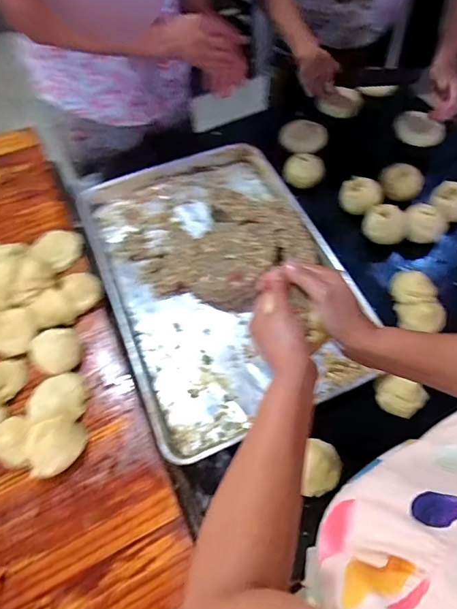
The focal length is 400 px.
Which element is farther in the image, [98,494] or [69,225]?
[69,225]

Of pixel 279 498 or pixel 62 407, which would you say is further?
pixel 62 407

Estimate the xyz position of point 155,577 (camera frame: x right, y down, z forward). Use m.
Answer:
(-0.095, 0.357, 0.538)

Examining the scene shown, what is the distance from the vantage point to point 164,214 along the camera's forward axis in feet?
2.88

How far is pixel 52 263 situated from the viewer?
792 mm

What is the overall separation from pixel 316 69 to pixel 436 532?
1.02m

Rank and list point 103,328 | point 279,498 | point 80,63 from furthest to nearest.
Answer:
point 80,63
point 103,328
point 279,498

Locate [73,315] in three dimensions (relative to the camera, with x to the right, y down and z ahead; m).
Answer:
(-0.272, 0.020, 0.730)

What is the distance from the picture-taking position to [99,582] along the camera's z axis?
545mm

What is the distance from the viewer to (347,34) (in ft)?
3.47

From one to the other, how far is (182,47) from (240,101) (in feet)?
2.37

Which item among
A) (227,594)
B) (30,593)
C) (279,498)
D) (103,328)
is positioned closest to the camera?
(227,594)

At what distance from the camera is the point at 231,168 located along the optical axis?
93.5cm

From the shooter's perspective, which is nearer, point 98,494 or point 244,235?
point 98,494

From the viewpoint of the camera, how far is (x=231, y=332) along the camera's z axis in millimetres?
736

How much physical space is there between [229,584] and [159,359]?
464mm

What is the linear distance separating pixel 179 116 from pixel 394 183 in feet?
1.97

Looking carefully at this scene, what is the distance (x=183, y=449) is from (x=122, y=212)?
509 millimetres

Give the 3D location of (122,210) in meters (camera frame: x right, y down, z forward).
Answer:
(-0.225, -0.200, 0.872)

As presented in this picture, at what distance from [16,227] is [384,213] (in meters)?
0.75

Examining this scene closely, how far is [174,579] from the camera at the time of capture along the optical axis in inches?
20.99

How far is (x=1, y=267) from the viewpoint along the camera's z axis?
0.74m

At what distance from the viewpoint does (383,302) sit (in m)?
0.74
